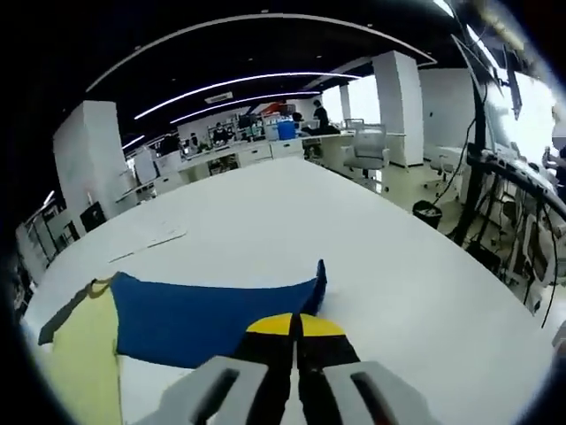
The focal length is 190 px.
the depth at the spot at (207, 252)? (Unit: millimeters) Around 314 mm.
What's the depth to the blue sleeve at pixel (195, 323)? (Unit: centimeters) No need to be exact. Somewhere near 18 cm.
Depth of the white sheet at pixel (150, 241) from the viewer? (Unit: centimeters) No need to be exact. Depth: 39 cm.
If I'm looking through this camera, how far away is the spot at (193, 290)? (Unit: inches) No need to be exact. The depth is 9 in.
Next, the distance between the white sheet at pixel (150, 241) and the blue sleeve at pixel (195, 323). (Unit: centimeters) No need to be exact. It's about 34 cm.
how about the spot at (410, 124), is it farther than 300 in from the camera No
